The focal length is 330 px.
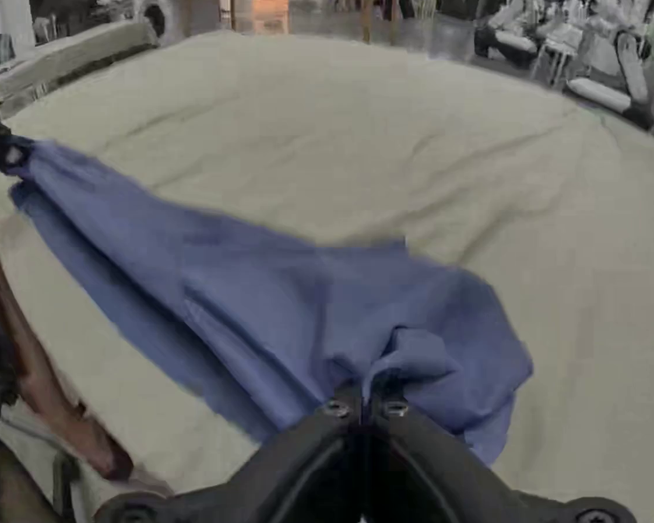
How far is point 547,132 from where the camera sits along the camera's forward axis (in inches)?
19.65

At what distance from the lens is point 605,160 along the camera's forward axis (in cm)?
44.0

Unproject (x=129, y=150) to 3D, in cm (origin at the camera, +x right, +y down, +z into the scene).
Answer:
(-29.6, -15.7, 42.0)

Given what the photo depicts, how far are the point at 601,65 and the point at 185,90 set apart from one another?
4.83 metres

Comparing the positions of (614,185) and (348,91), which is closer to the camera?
(614,185)

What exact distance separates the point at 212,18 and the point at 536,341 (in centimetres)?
333.0

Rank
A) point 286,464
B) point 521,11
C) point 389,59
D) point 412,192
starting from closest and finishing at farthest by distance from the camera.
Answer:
point 286,464, point 412,192, point 389,59, point 521,11

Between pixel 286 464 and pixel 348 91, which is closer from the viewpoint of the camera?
pixel 286 464

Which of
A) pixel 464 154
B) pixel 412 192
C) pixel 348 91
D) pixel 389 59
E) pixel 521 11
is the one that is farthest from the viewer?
pixel 521 11

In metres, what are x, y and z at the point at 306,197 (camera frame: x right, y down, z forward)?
(-0.022, -0.065, 0.335)

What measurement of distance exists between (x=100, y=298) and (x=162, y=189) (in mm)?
155

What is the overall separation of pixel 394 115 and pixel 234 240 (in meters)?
0.36

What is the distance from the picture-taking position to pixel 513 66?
2.73 m

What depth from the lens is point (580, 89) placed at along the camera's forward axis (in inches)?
61.07

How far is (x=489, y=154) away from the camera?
412 millimetres

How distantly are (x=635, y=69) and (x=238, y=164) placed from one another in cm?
257.6

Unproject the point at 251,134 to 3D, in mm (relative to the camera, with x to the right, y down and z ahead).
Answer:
(-109, -175, 436)

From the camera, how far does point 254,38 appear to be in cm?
104.9

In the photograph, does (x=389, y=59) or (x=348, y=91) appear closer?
(x=348, y=91)

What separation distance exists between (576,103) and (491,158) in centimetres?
65.6

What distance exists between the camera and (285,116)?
483mm

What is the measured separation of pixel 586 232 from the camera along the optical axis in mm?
301

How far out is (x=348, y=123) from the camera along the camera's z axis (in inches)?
18.29
